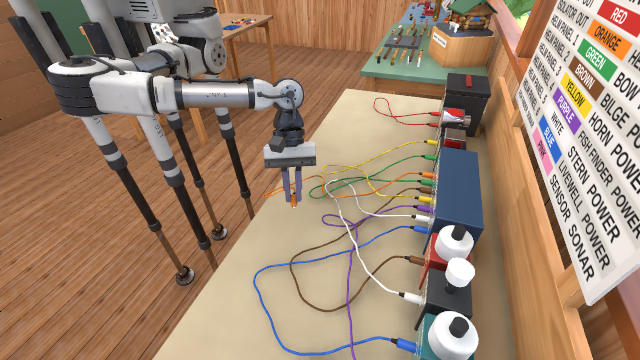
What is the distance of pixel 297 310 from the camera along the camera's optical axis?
0.57 metres

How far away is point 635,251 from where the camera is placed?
0.30m

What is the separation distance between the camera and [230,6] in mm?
4792

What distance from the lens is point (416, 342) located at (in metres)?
0.47

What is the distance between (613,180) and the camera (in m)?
0.35

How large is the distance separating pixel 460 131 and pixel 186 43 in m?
0.78

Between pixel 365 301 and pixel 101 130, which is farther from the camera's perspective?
pixel 101 130

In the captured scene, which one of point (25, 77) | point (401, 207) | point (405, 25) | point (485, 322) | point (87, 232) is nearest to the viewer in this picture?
point (485, 322)

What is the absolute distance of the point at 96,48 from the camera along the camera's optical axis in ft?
2.20

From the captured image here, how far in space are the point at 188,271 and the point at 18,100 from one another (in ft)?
9.50

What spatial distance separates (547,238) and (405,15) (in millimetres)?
3078

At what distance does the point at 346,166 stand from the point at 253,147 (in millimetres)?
1764

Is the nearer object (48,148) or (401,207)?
(401,207)

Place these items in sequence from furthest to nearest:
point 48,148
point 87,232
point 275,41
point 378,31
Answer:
1. point 275,41
2. point 378,31
3. point 48,148
4. point 87,232

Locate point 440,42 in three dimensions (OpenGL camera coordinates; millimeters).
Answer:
(663, 757, -1575)

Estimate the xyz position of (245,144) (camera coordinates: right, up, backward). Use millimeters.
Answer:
(-666, 318, -2559)

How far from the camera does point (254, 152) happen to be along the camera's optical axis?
246.1 cm

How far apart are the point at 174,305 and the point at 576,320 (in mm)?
1579

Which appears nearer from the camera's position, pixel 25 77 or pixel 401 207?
pixel 401 207

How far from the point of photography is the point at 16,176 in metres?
2.28

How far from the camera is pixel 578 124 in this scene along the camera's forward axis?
0.45 metres

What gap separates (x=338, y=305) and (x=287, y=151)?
0.33m

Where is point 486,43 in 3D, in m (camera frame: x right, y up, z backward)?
(0.865, 0.709, -1.486)
